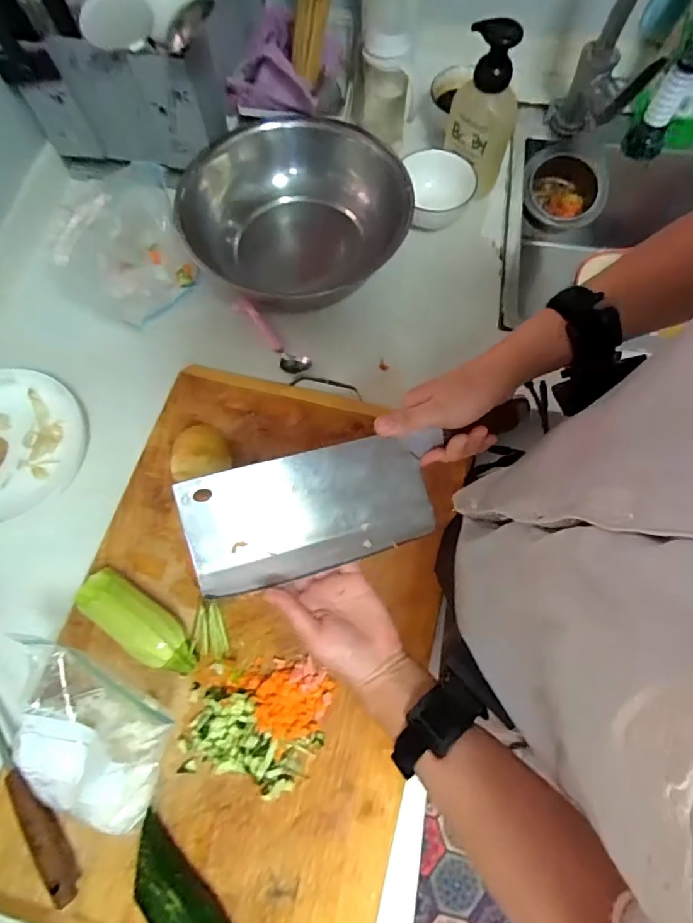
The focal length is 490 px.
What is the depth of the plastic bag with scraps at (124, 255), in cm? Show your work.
Edges: (92, 181), (142, 327)
True span across the line of sight ≈ 18.7 cm
Span in the image = √((142 − 92)² + (327 − 181)²) = 154 px
Depth = focal length × true span / span in the image = 490 × 18.7 / 154 = 59.5 cm
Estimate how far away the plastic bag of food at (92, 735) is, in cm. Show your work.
Edges: (17, 636), (131, 832)
True span across the line of sight ≈ 19.3 cm
Span in the image = √((131 − 17)² + (832 − 636)²) = 227 px
Depth = focal length × true span / span in the image = 490 × 19.3 / 227 = 41.7 cm
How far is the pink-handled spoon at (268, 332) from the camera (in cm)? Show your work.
Edges: (235, 303), (306, 372)
True span across the line of sight ≈ 12.6 cm
Span in the image = √((306 − 235)² + (372 − 303)²) = 99 px
Depth = focal length × true span / span in the image = 490 × 12.6 / 99 = 62.4 cm
